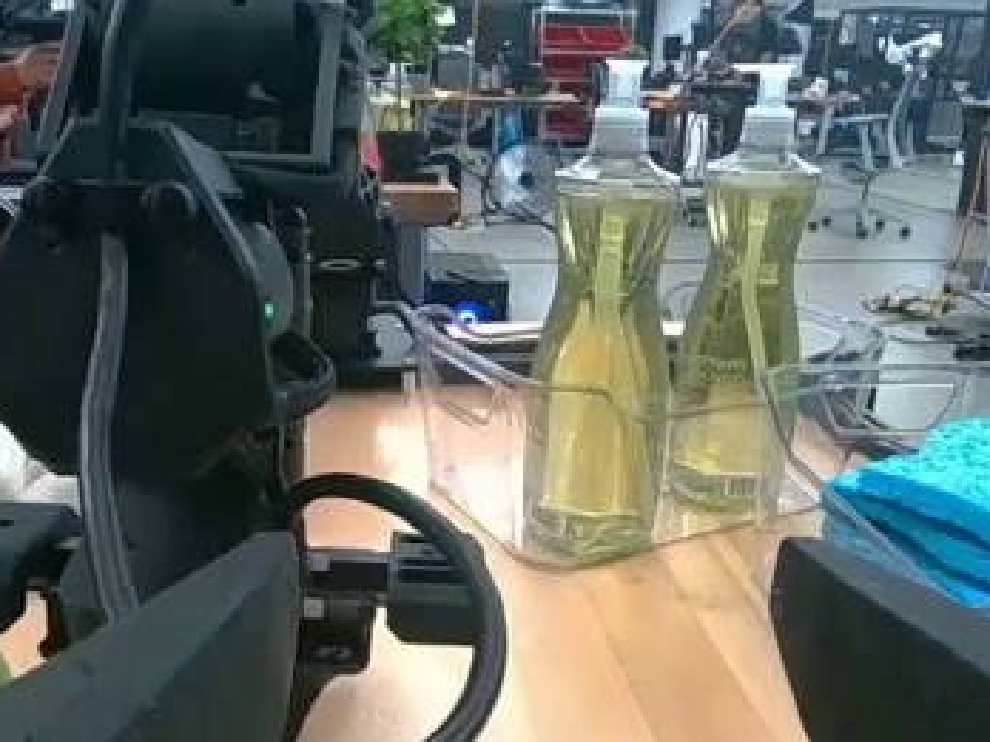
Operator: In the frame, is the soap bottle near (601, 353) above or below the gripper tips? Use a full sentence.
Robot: In the frame, the soap bottle near (601, 353) is above the gripper tips.
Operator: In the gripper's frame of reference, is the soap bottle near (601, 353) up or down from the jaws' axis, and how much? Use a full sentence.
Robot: The gripper's vertical error to the soap bottle near (601, 353), expressed in its own frame, is 0.071 meters down.
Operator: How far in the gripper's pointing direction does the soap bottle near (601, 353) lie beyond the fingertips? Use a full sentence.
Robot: Counting only the direction the gripper points, the soap bottle near (601, 353) is ahead of the jaw tips by 0.370 meters.
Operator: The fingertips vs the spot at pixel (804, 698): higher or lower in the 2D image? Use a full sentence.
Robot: In the 2D image, the fingertips appear higher than the spot at pixel (804, 698).
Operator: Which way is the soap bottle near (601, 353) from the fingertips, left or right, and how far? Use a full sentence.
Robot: The off-center distance of the soap bottle near (601, 353) from the gripper centerline is 0.068 meters right.
